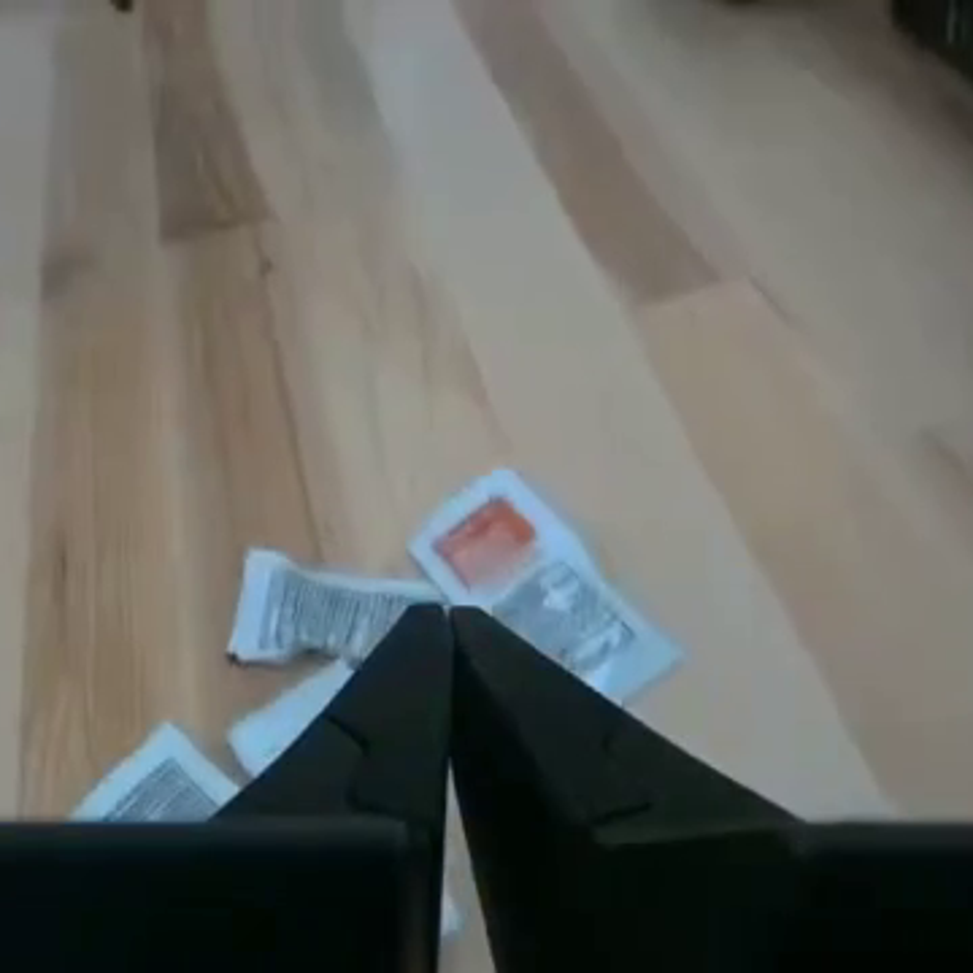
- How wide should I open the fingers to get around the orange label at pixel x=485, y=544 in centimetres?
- ~2.1 cm
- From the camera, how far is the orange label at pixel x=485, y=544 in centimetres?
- ~21.1 cm
